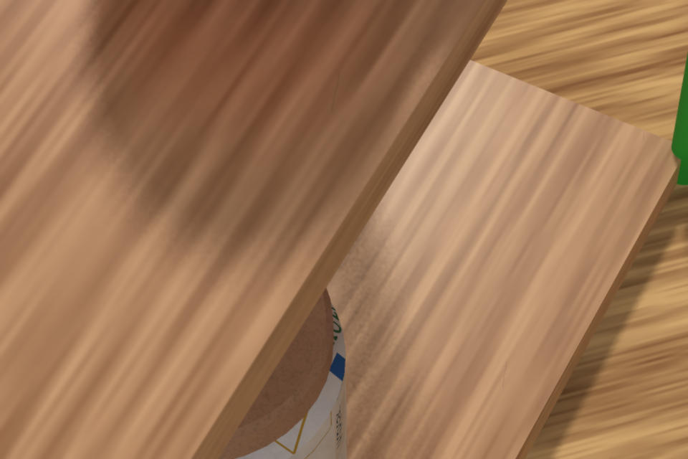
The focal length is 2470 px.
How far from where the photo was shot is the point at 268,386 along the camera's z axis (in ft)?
2.279

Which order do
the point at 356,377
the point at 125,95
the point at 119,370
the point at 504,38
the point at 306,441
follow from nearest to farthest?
the point at 119,370
the point at 125,95
the point at 306,441
the point at 356,377
the point at 504,38

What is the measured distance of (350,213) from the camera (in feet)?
1.774

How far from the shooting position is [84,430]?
50.8cm

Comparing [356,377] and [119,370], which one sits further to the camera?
[356,377]

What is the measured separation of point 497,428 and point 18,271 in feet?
1.152

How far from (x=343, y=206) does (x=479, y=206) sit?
371 mm

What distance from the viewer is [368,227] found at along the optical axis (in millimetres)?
902

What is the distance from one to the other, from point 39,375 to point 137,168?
56 mm

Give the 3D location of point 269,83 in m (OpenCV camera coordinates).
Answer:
(-0.017, -0.033, 0.559)

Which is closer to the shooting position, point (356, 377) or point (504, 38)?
point (356, 377)

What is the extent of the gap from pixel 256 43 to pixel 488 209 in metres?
0.350

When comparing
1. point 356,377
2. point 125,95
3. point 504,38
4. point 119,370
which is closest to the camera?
point 119,370

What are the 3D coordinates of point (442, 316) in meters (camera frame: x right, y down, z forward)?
(0.035, 0.031, 0.880)

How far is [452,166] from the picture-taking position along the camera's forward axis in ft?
3.009

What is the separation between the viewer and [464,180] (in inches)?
35.96

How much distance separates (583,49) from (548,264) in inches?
4.49

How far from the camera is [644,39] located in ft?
3.184

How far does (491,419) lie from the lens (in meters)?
0.856

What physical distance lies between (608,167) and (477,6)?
35.3 cm

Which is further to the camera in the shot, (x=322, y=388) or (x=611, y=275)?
(x=611, y=275)

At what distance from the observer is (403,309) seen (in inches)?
34.71

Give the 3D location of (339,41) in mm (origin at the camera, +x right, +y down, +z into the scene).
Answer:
(-1, -43, 566)
